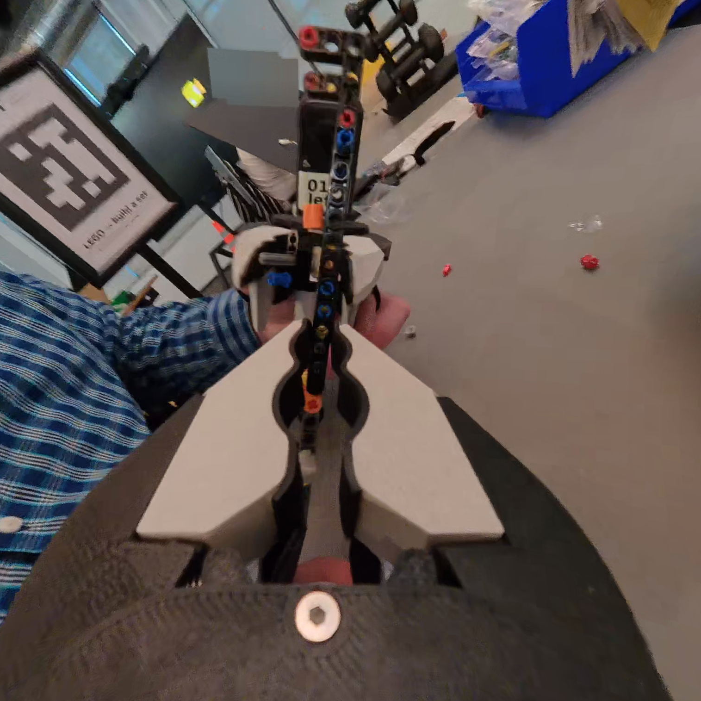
[INFO] distance from the surface at x=605, y=462 to the surface at x=625, y=565: 0.045 m
[INFO] distance from the surface at x=232, y=29 to the surface at x=222, y=532: 5.429 m
[INFO] distance from the surface at x=202, y=186 to the surface at x=591, y=430: 4.012 m
